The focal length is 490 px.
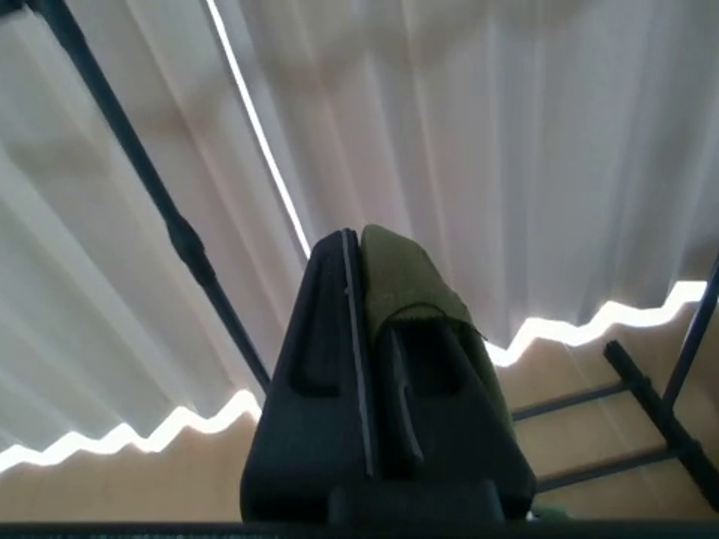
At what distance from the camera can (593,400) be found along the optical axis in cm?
115.0

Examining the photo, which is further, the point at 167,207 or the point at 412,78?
the point at 412,78

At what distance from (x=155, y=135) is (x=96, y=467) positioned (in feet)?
3.25

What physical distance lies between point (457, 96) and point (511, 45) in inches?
4.06

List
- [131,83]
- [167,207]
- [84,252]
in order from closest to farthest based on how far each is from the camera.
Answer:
[167,207], [131,83], [84,252]

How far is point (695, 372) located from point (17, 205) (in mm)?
1432

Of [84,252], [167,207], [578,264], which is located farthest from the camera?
[578,264]

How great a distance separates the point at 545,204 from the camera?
3.211 feet

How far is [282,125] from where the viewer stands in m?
0.76

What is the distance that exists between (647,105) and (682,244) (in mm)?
412

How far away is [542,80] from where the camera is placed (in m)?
0.80

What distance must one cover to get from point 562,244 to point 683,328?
0.43m

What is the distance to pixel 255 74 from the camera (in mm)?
692

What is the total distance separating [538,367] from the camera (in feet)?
4.02

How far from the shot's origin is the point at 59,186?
2.478 feet

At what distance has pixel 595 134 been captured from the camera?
2.888 ft

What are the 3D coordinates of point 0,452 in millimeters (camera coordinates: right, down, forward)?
(-1012, 519, 1275)

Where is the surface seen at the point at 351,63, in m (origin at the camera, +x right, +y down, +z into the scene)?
(-0.014, -0.305, 0.718)

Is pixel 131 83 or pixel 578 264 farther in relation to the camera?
pixel 578 264

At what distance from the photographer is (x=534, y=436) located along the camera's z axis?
1.12 meters

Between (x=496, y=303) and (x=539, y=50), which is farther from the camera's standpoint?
(x=496, y=303)

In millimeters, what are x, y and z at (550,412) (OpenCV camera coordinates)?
(436, 329, 1148)

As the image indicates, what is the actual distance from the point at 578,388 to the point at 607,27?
78.4 cm
